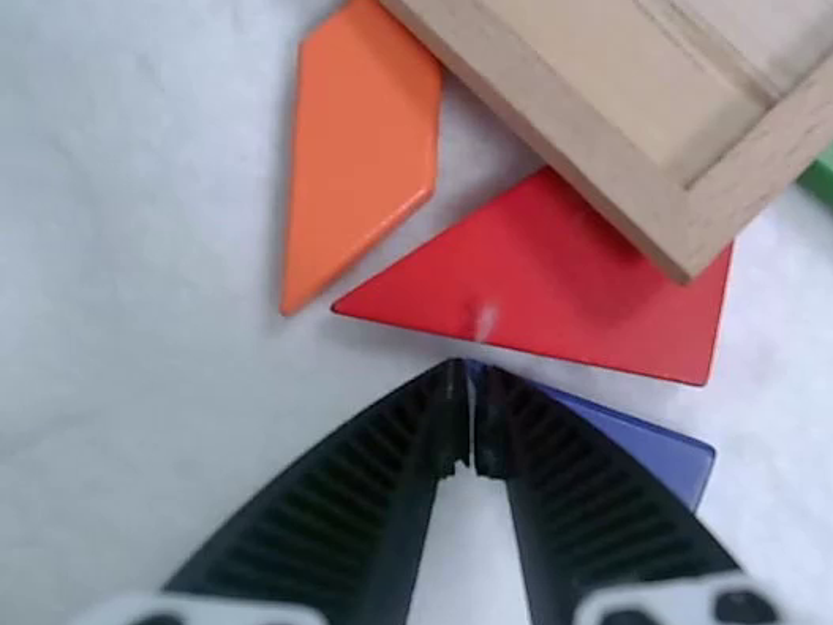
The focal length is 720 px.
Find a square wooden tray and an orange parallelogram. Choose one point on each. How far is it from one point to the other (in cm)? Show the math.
Square wooden tray: at (694, 68), depth ~ 13.2 cm
Orange parallelogram: at (359, 147), depth ~ 13.5 cm
Difference across the image ~ 6.4 cm
Depth difference = 13.5 - 13.2 = 0.3 cm
Straight-line distance = sqrt(difference across the image**2 + depth difference**2) = sqrt(6.4**2 + 0.3**2) = 6.4 cm
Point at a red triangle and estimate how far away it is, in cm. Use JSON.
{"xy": [555, 280], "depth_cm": 13.6}
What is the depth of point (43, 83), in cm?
14.3
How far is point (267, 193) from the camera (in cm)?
14.2
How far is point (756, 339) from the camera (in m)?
0.145
